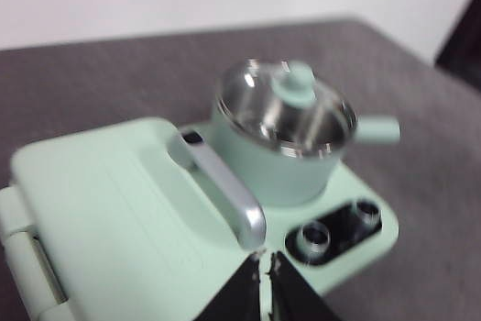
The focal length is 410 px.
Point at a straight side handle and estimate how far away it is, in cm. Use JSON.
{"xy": [373, 128], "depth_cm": 51.6}
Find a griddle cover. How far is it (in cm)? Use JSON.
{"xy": [117, 220], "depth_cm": 36.5}
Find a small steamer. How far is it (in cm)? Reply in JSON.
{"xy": [281, 161], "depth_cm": 40.2}
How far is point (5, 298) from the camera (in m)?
0.376
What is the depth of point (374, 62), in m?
0.923
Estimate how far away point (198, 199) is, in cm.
40.3
